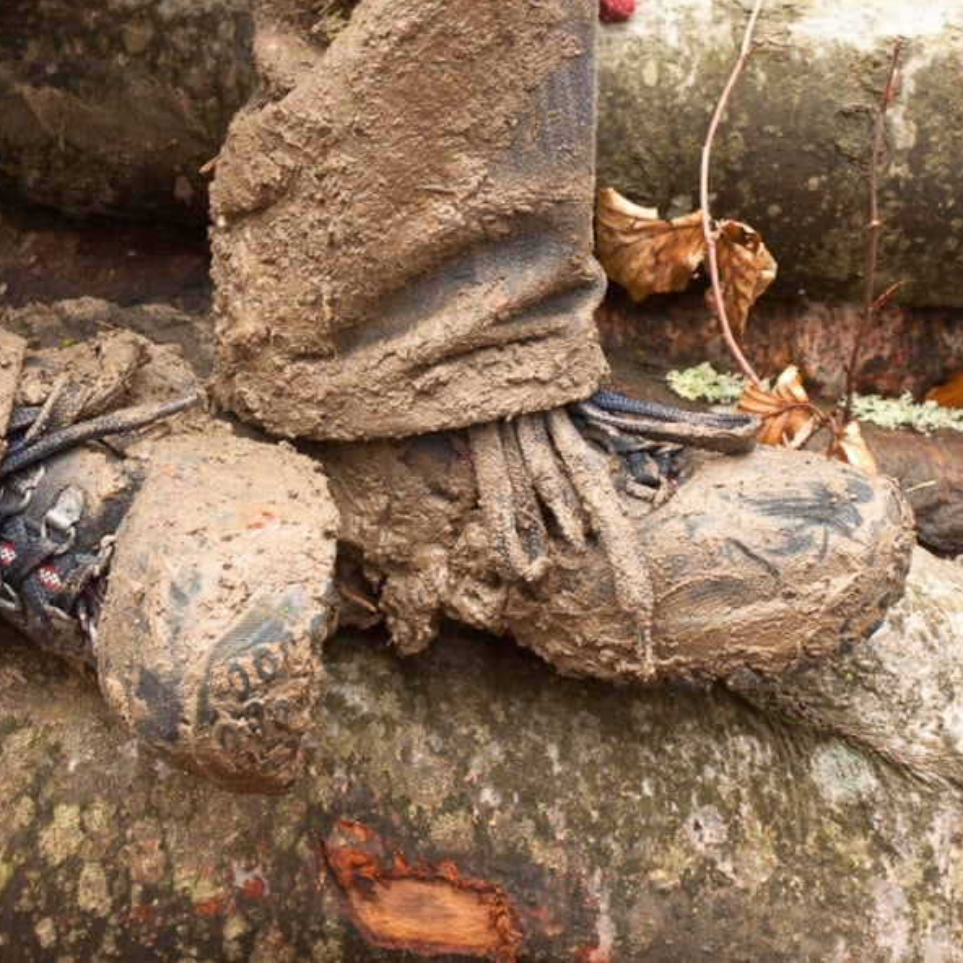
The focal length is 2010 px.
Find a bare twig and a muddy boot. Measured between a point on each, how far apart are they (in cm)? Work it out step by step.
Bare twig: pixel (716, 117), depth ≈ 117.3 cm
Muddy boot: pixel (623, 539), depth ≈ 93.3 cm
Difference across the image ≈ 24.1 cm
Depth difference = 117.3 - 93.3 = 24.0 cm
Total distance = sqrt(difference across the image^2 + depth difference^2) = sqrt(24.1^2 + 24.0^2) = 34.0 cm
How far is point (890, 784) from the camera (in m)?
1.018
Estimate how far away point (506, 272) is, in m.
0.931
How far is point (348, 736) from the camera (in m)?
1.001
